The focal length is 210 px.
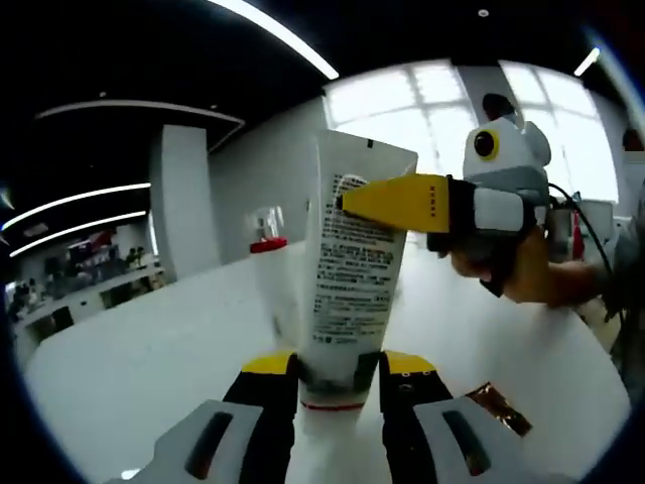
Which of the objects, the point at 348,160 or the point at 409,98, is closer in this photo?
the point at 348,160

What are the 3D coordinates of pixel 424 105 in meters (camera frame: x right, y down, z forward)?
(1.036, -1.688, 1.808)

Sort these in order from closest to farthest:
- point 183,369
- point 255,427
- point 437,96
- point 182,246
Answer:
1. point 255,427
2. point 183,369
3. point 437,96
4. point 182,246

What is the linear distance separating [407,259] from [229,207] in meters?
3.559

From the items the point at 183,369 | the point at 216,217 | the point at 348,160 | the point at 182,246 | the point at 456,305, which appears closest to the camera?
the point at 348,160

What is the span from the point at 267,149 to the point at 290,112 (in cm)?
65.7

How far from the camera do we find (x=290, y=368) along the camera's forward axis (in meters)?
0.088

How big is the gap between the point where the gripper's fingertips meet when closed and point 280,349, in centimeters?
14.6

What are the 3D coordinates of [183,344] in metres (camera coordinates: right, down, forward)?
(-0.234, 0.140, 0.255)

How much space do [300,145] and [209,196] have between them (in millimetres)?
1427

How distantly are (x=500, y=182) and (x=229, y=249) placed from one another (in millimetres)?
4005

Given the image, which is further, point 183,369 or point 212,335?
point 212,335

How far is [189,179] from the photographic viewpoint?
87.41 inches

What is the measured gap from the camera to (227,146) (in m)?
3.156

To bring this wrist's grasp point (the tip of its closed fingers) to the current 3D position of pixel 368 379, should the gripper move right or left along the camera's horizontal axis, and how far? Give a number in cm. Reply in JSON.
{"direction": "right", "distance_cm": 2.3}

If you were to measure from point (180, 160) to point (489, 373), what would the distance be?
124.60 inches

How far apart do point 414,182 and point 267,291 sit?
205 millimetres

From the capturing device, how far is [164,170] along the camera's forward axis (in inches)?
74.24

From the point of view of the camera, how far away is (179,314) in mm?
386

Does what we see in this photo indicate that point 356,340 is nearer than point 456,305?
Yes

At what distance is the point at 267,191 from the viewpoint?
291.7 centimetres

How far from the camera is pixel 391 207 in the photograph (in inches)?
3.42

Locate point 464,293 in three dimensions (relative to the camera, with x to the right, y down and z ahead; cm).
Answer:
(21.2, 6.2, 29.5)

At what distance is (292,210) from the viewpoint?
278.7cm

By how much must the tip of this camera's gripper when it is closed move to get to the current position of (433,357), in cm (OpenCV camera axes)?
(10.3, 5.1, 5.4)

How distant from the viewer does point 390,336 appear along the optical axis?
0.234m

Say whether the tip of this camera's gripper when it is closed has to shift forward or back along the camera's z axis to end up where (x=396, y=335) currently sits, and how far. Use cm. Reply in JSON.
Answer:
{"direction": "forward", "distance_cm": 11.0}
